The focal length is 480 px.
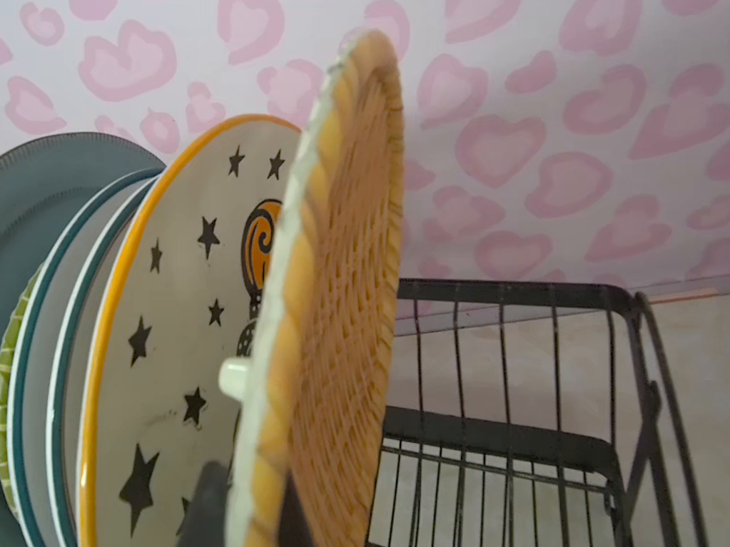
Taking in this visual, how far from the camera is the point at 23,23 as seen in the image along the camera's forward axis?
35.7cm

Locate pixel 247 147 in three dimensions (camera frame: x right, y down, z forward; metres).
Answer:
(-0.048, -0.049, 0.190)

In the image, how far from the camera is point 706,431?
0.48 meters

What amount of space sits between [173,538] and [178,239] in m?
0.09

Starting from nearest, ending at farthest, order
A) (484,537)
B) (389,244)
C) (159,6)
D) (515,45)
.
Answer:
(389,244) → (159,6) → (515,45) → (484,537)

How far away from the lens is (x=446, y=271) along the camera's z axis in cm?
58.0

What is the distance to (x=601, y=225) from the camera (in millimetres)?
542

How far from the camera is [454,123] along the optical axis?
0.46 meters

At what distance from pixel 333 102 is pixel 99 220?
0.14 meters

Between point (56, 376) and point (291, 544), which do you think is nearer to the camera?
point (291, 544)

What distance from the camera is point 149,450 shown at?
0.479ft

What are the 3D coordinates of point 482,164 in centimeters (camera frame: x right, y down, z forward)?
(10.4, -9.8, 48.6)

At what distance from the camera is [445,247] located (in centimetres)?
55.6

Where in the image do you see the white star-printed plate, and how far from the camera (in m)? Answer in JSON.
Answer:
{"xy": [175, 341], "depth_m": 0.160}

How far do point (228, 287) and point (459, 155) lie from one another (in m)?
0.34

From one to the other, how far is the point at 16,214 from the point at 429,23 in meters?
0.33

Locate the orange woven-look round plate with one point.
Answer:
(337, 341)

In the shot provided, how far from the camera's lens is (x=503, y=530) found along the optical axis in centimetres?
45.1

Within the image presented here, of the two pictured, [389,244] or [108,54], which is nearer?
[389,244]
